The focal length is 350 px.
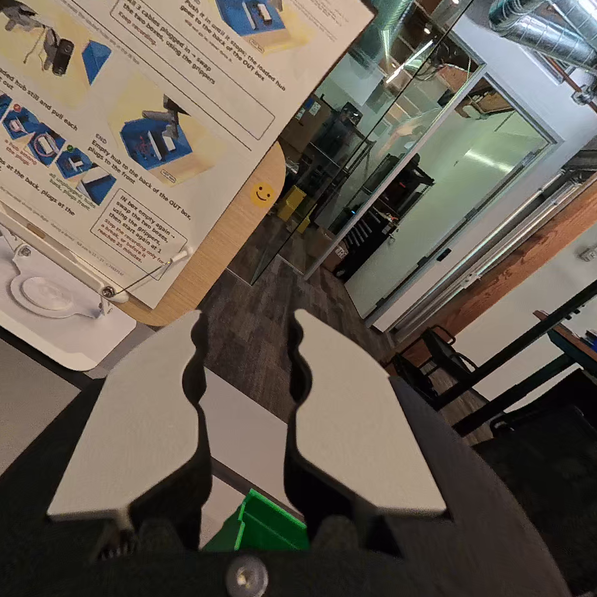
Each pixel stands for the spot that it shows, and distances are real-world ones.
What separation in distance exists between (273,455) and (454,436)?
49.8 centimetres

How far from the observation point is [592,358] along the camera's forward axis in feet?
6.418

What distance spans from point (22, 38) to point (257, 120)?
22.4cm

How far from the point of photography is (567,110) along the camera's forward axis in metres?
3.547

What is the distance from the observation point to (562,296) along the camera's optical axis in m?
4.817

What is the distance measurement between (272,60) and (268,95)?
3.5 centimetres

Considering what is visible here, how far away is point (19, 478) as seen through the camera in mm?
58

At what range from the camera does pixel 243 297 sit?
2.657m

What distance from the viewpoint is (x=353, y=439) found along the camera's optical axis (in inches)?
2.98

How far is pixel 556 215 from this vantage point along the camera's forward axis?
2.649 meters

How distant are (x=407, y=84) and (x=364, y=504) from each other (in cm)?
504.6

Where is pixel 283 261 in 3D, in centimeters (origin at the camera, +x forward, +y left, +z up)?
(414.3, 21.3, 40.0)

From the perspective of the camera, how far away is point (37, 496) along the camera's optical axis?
0.182ft

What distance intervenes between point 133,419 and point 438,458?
6.7 centimetres

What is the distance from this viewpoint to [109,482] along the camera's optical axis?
0.060m

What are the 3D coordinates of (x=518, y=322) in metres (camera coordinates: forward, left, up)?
(4.946, -2.759, -0.365)

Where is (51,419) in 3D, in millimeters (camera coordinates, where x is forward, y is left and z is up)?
(327, 262, -128)
